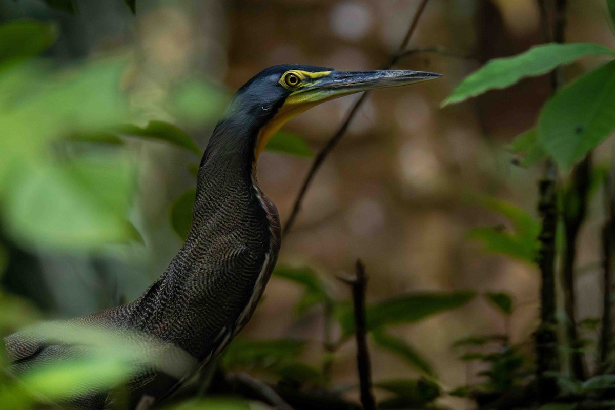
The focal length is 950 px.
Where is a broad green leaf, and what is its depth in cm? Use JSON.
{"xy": [405, 308], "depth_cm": 83.7}
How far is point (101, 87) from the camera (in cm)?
38.2
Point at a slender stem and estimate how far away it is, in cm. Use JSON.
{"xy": [569, 256], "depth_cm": 83.3}
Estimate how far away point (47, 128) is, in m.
0.381
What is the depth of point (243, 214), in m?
0.595
